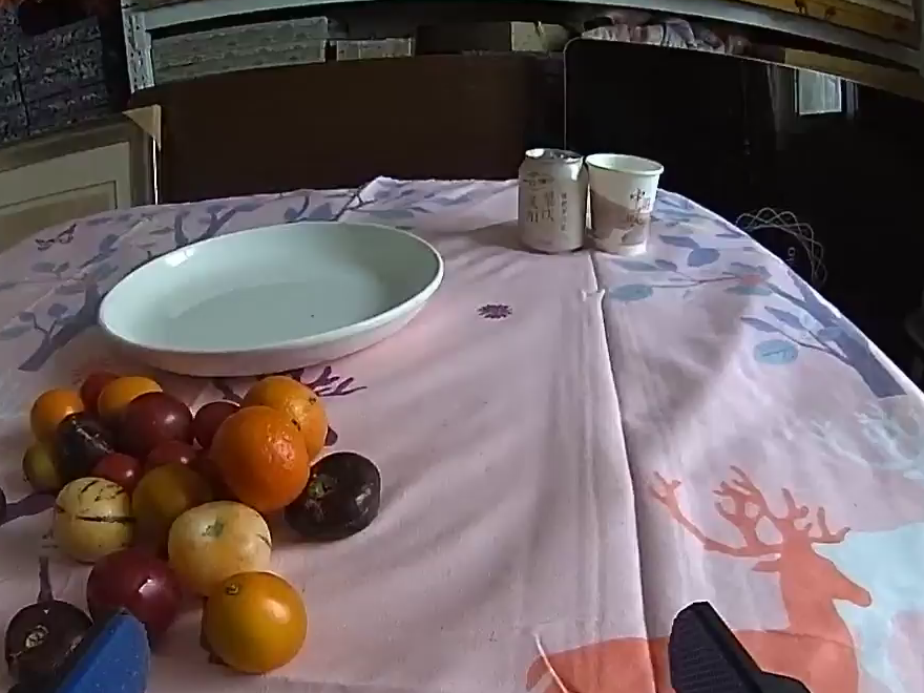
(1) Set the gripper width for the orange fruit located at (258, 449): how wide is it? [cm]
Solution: 3.8 cm, roughly.
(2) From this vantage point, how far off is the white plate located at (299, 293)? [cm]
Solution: Approximately 49.1 cm.
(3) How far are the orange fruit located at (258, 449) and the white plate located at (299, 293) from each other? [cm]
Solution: Close to 26.3 cm.
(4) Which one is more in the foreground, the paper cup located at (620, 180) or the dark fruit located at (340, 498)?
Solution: It looks like the dark fruit is nearer.
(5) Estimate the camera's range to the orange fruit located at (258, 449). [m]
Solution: 0.256 m, roughly.
